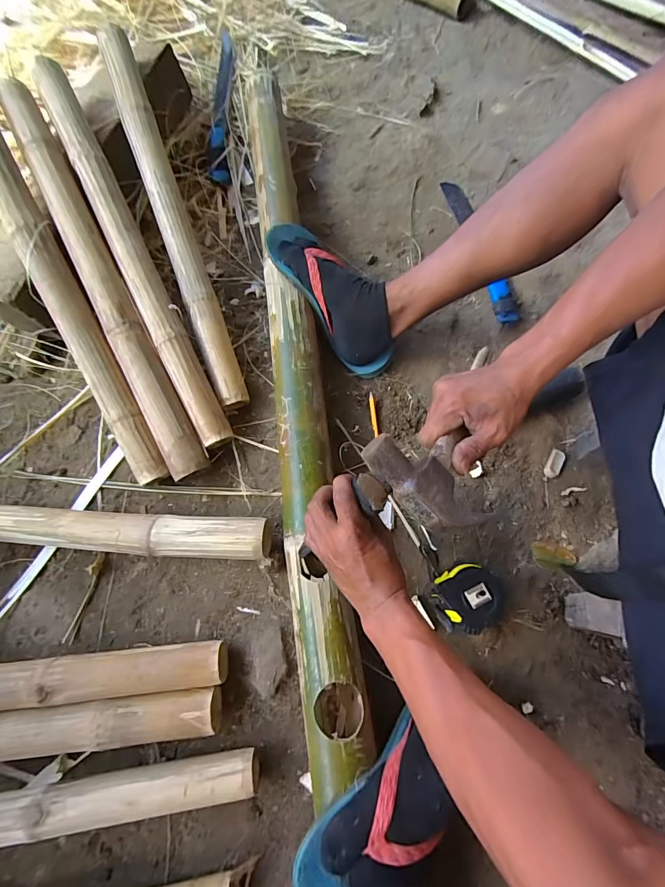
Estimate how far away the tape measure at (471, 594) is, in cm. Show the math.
Edges: (429, 598), (505, 598)
Physical size ≈ 9.7 cm
Size in the image = 505 − 429 = 76 px
Focal length ≈ 390 px
Distance from the camera = focal length × physical size ÷ size in the image = 390 × 9.7 ÷ 76 = 49.8 cm
